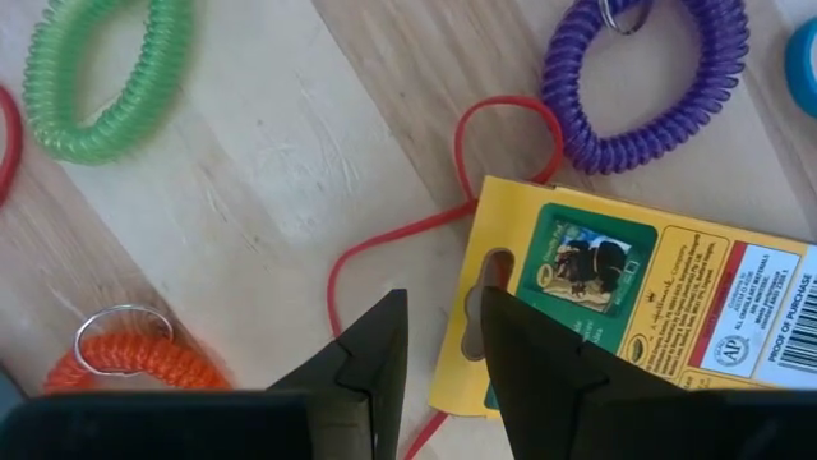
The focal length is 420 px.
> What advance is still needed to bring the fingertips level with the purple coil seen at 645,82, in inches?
1.1 inches or so.
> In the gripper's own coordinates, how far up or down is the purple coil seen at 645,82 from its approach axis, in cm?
It's 5.6 centimeters up in the gripper's frame.
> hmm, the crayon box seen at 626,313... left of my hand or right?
Right for the crayon box seen at 626,313.
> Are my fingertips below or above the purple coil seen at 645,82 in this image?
In the image, the fingertips are below the purple coil seen at 645,82.
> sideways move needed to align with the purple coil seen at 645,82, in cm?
It comes to 5.7 centimeters to the right.
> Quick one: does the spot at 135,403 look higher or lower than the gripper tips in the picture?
In the picture, the spot at 135,403 appears lower than the gripper tips.
